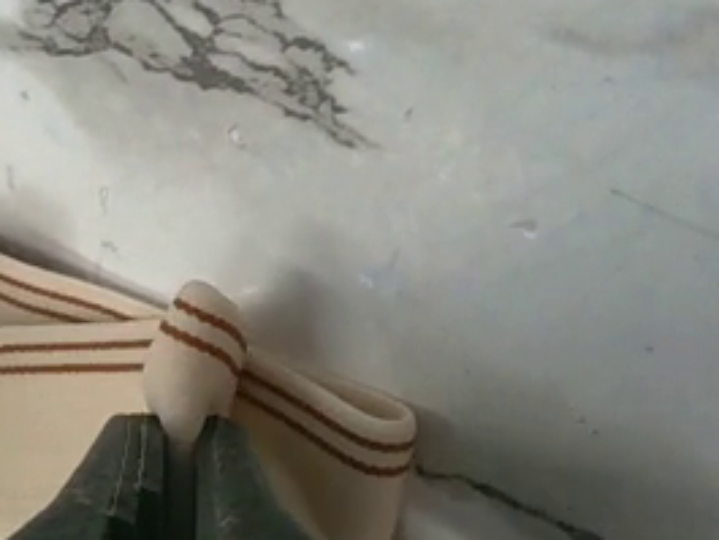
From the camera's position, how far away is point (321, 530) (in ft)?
0.494

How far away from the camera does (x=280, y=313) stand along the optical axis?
154mm

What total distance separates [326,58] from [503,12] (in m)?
0.024

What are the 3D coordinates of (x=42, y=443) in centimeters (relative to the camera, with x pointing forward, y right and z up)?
(17.4, -5.4, -2.9)

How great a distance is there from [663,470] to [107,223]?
0.295 ft

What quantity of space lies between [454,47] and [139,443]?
0.060m

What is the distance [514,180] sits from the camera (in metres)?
0.130

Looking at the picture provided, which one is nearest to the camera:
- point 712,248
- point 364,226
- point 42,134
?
point 712,248

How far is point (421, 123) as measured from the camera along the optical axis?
5.27 inches

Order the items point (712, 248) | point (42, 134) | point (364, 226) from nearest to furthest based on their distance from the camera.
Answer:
1. point (712, 248)
2. point (364, 226)
3. point (42, 134)

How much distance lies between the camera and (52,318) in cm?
17.4

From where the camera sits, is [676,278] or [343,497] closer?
[676,278]

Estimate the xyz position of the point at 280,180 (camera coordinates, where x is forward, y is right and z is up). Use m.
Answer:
(0.147, -0.011, 0.012)

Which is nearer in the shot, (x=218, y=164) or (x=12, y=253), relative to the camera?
(x=218, y=164)

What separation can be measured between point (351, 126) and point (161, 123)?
3.2cm

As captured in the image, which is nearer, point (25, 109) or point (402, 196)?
point (402, 196)

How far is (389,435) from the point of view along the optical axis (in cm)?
14.4

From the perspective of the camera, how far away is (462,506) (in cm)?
14.7

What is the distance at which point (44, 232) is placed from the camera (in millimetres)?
175

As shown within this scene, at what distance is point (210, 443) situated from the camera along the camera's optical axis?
126 millimetres

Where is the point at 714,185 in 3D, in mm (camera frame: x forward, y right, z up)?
(118, 37, 9)

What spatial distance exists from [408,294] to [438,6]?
3.7 cm

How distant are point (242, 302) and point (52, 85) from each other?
4.7 centimetres
